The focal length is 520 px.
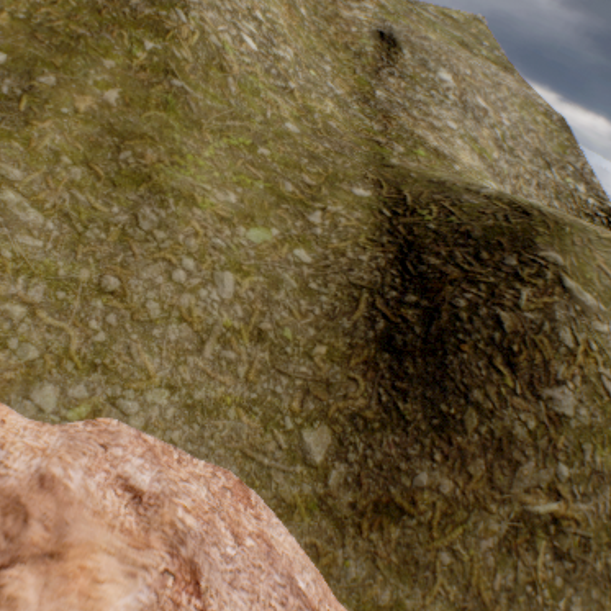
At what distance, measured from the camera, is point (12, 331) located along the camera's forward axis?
17.3 m

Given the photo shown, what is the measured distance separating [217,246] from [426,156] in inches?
807

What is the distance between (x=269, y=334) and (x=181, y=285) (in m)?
4.36

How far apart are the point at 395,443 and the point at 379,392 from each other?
2077mm

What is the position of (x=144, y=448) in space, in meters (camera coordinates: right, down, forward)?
(-5.38, 4.65, 17.44)

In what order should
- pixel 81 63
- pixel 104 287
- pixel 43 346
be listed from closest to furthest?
pixel 43 346, pixel 104 287, pixel 81 63

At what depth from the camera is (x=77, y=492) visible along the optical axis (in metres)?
15.3

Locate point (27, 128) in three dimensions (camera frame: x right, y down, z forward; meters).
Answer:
(-12.67, -8.05, 21.65)

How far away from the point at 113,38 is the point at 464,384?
85.5 ft

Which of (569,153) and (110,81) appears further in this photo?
(569,153)

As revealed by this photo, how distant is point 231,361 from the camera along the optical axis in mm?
21527

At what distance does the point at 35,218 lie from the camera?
19778mm

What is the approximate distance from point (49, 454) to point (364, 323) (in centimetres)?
1419

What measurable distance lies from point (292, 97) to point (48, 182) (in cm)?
2076

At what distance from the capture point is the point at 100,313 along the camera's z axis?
19435 mm

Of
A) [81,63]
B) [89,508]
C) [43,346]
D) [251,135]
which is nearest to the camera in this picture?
[89,508]

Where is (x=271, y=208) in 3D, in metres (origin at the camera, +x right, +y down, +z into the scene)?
(-1.86, -5.13, 27.02)

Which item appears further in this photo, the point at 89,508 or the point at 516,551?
the point at 516,551

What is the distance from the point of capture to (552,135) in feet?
196

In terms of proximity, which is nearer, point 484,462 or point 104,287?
point 104,287

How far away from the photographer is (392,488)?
21251 millimetres

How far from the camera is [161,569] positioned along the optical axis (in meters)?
15.2

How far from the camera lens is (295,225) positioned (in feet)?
89.2
